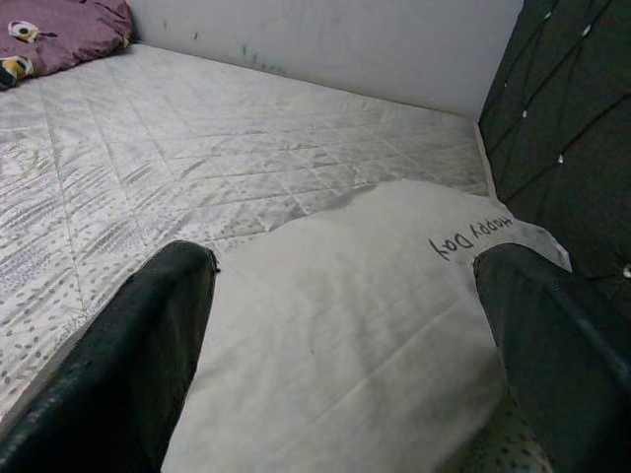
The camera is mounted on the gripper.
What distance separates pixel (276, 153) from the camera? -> 36.7 in
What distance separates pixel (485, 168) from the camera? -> 40.0 in
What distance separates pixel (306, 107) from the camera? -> 47.0 in
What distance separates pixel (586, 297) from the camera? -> 2.8 in
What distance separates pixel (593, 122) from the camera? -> 23.1 in
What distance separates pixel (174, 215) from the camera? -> 27.1 in
